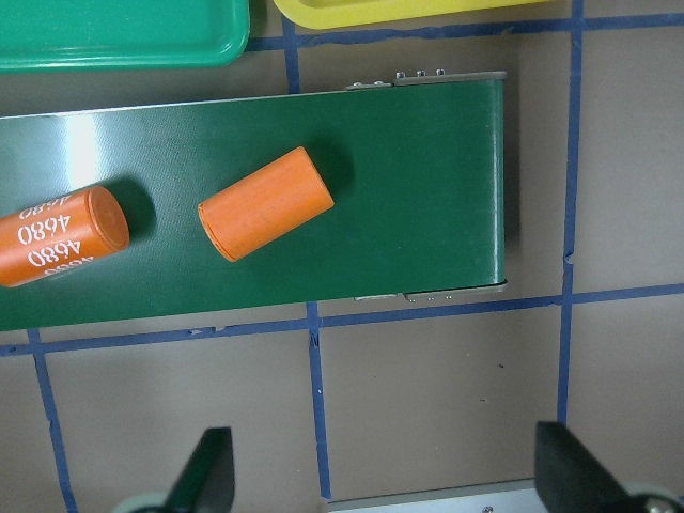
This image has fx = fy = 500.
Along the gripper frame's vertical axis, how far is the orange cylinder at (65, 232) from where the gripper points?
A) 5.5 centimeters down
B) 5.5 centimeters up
B
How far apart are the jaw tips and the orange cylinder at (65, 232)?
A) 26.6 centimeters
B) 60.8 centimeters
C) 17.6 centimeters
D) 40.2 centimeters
A
